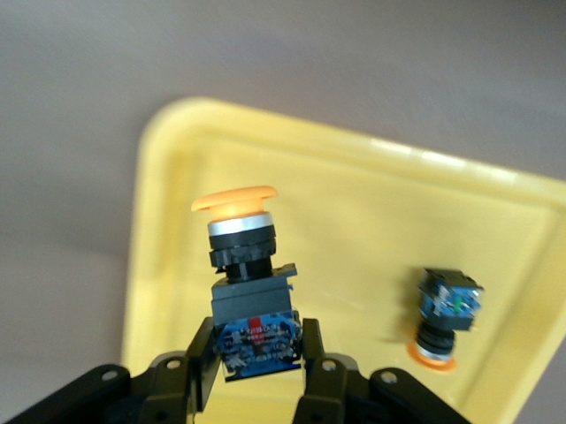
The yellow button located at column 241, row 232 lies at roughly 13.9 cm from the camera.
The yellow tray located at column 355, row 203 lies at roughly 24.5 cm from the camera.
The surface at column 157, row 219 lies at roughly 20.5 cm from the camera.
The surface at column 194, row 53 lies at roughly 20.2 cm from the camera.
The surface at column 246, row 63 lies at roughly 20.7 cm from the camera.
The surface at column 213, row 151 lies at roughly 22.2 cm from the camera.
